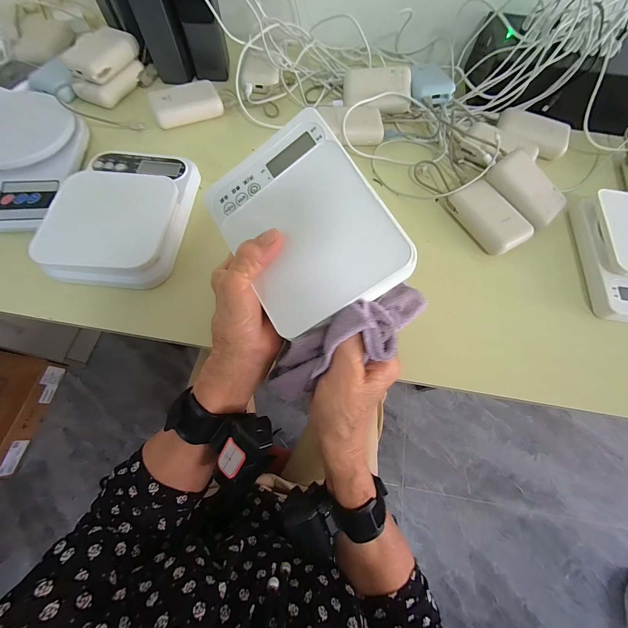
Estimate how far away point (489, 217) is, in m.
0.334
